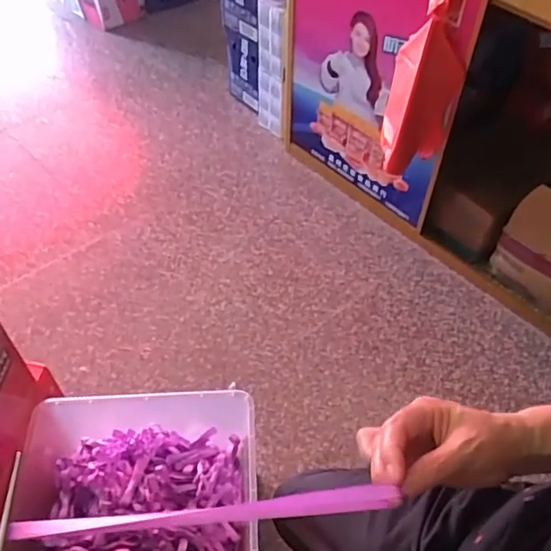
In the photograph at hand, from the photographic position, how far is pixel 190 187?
185.9 centimetres

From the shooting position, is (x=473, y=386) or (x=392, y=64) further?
(x=392, y=64)

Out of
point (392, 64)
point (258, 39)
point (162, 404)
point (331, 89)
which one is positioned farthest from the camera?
point (258, 39)

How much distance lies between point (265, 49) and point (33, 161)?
84.4 cm

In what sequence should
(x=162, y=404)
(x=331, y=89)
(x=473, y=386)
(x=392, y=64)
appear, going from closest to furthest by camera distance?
(x=162, y=404) < (x=473, y=386) < (x=392, y=64) < (x=331, y=89)

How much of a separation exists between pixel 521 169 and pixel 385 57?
61.3cm

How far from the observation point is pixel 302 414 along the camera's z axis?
1.248 meters

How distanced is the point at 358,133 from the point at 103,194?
80.6 centimetres

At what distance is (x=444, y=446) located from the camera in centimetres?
36.1

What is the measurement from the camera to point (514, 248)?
1.477m

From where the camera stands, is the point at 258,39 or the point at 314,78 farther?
the point at 258,39

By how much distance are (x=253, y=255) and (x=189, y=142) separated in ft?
2.099

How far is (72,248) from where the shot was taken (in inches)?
63.20

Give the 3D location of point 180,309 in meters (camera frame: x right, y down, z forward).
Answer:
(-0.244, 0.091, 1.465)

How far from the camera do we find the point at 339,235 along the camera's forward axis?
168.6cm

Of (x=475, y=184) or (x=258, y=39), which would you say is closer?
(x=475, y=184)

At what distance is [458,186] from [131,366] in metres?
1.066

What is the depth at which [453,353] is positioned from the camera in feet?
4.582

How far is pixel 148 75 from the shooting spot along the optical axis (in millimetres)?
2434

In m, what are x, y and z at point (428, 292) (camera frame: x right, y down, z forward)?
(0.437, 0.048, 1.552)

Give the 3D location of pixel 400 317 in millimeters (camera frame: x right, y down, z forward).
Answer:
(338, 115, 1472)

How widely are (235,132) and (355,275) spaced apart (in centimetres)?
81.4

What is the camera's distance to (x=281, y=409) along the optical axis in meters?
1.259
